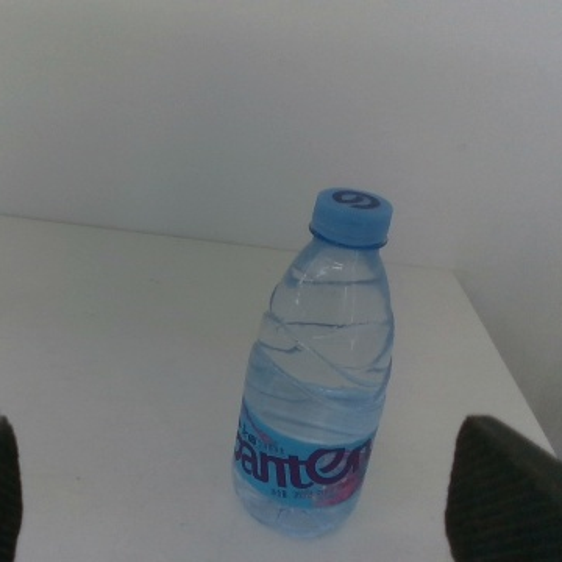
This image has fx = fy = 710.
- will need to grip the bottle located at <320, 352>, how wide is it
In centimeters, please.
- 6.1 cm
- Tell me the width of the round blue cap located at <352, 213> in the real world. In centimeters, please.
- 3.1 cm
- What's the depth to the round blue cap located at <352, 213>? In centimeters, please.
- 27.8 cm
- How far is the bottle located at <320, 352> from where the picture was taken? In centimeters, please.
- 30.1 cm
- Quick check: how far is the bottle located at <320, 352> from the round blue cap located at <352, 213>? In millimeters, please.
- 62 mm
